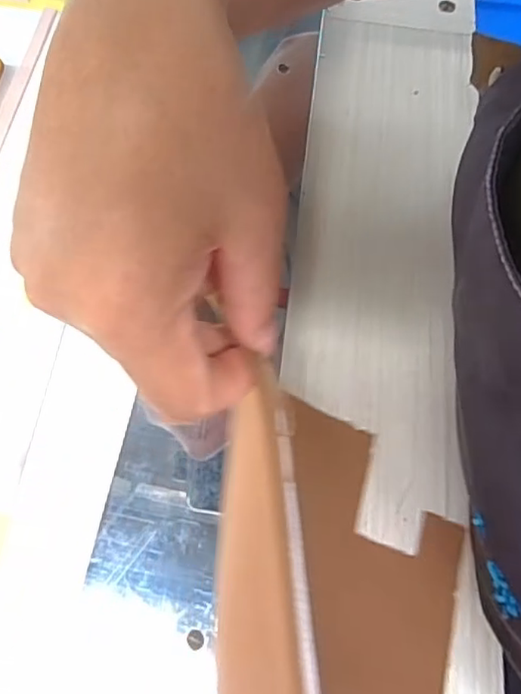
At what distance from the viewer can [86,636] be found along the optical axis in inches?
11.16

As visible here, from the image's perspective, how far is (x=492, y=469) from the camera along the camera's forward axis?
0.25 metres

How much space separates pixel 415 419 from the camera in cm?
32.8

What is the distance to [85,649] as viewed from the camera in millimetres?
283

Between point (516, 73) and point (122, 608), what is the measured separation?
0.971 ft

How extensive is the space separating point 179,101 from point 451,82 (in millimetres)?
318

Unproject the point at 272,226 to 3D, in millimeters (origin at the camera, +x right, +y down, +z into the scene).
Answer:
(2, -37, 158)

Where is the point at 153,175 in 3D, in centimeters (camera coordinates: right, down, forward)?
(-2.7, -4.4, 12.9)

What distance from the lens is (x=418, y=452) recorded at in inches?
12.82

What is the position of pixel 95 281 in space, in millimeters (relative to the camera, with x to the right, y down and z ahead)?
(-41, -18, 134)

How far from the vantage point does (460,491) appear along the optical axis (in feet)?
1.07

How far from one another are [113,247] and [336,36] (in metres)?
0.34

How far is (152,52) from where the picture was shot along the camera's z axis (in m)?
0.12

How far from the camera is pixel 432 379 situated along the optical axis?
332 mm

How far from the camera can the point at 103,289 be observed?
0.13 metres

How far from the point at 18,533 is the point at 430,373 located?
0.22 metres
